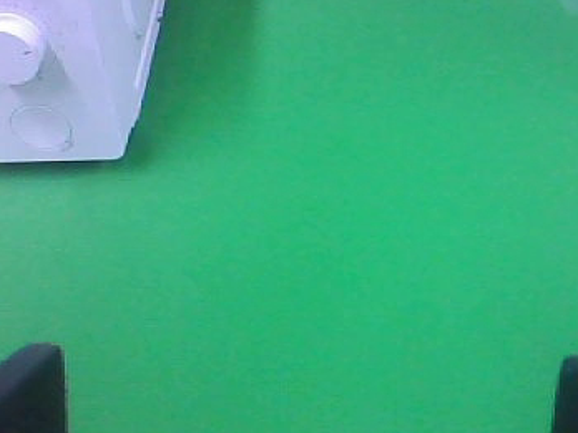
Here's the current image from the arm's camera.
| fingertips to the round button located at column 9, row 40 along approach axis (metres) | 0.34 |
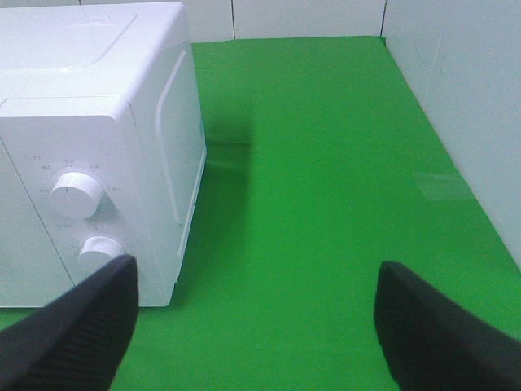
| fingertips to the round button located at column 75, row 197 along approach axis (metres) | 0.19 |
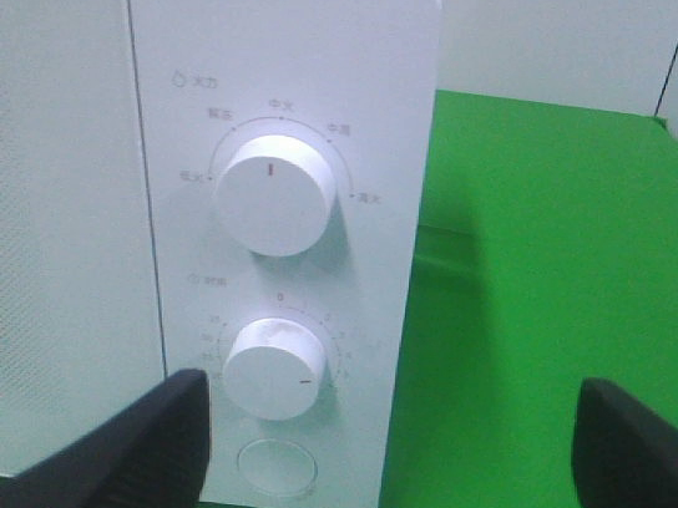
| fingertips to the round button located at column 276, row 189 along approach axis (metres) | 0.09 |
